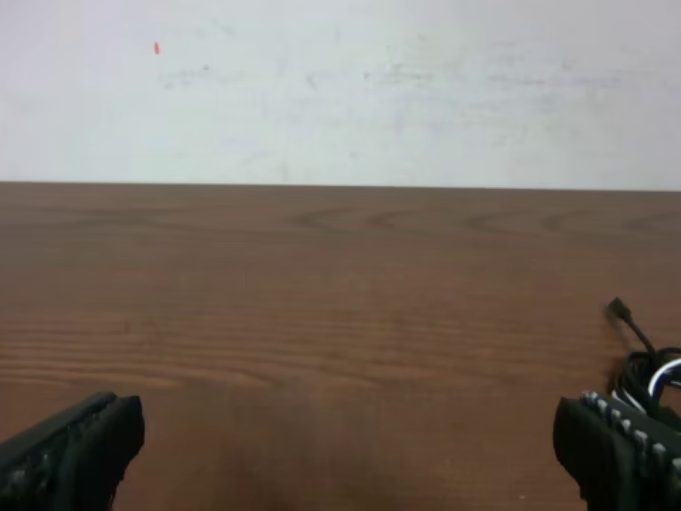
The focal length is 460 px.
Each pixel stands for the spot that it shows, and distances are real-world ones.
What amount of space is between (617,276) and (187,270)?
16.41 inches

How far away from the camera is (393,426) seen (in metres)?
0.29

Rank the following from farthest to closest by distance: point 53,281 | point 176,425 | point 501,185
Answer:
point 501,185, point 53,281, point 176,425

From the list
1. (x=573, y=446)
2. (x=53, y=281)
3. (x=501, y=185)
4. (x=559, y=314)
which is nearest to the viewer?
(x=573, y=446)

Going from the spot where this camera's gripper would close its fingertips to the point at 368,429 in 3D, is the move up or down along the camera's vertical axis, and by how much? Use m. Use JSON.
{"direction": "down", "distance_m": 0.076}

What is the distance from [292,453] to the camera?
275mm

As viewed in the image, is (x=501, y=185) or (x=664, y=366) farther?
(x=501, y=185)

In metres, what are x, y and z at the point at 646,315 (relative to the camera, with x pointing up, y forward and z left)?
(-0.052, 0.391, -0.266)

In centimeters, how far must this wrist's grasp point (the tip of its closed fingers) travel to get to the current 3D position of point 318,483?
18.9

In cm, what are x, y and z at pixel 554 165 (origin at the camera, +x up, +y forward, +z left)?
(12.1, 60.9, -28.6)

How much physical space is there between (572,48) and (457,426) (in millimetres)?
474

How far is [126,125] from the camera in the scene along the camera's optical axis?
0.58 meters

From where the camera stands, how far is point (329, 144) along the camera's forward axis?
0.59 m

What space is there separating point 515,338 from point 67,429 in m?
0.34

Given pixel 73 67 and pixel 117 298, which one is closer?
pixel 117 298

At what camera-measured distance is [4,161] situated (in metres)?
0.60

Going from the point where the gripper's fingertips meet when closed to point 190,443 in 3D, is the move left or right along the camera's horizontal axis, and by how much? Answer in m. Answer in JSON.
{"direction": "left", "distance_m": 0.092}

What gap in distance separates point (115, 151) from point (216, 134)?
0.13 m

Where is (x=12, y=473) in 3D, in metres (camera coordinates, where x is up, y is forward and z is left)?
(-0.029, 0.063, 0.044)

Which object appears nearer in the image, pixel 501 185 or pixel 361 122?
pixel 361 122

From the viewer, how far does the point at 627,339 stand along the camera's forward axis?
1.195 ft

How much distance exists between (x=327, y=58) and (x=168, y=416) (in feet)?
1.39

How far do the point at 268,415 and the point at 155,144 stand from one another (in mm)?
425

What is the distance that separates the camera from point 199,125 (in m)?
0.58

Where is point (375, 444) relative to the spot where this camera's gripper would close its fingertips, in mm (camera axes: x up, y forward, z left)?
(-82, 185, -20)

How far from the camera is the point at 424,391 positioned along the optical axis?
316mm

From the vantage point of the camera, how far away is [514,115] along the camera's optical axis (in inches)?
22.64
